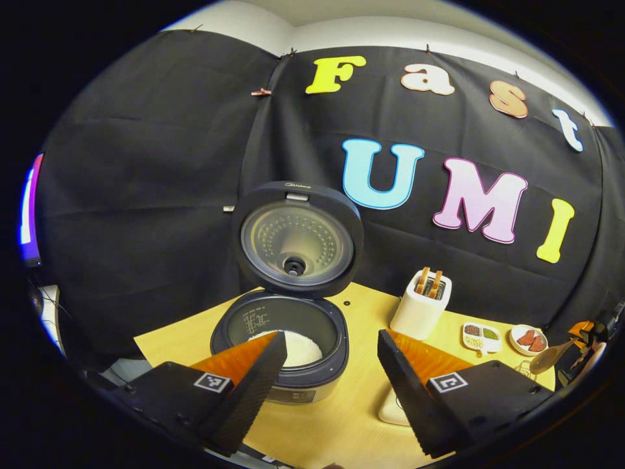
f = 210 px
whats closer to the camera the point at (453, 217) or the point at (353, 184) point at (453, 217)
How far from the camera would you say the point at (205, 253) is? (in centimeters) 91
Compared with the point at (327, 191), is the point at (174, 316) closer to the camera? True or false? False.
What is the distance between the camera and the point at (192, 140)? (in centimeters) 72
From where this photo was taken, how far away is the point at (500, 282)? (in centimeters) 50
